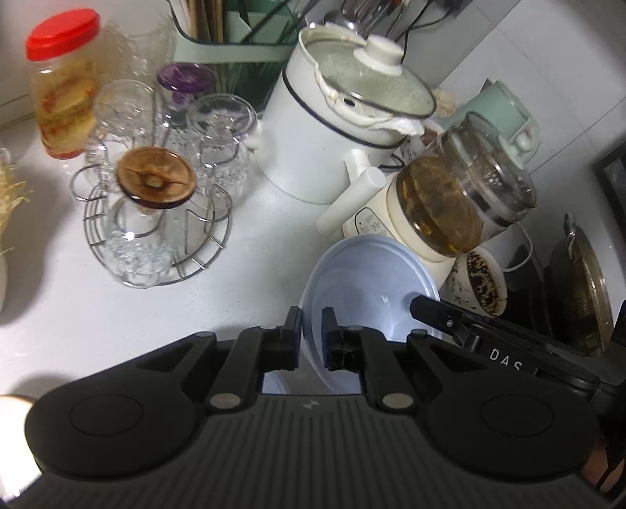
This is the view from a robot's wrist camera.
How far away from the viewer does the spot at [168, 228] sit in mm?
209mm.

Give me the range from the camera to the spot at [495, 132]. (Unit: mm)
296mm.

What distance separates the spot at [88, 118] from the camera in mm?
251mm.

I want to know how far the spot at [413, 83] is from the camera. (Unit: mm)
289mm.

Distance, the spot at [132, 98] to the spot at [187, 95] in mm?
51mm.

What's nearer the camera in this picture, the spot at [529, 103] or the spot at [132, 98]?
The spot at [132, 98].

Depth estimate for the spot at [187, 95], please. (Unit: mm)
217mm.

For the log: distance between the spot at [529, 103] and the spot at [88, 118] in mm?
997mm.

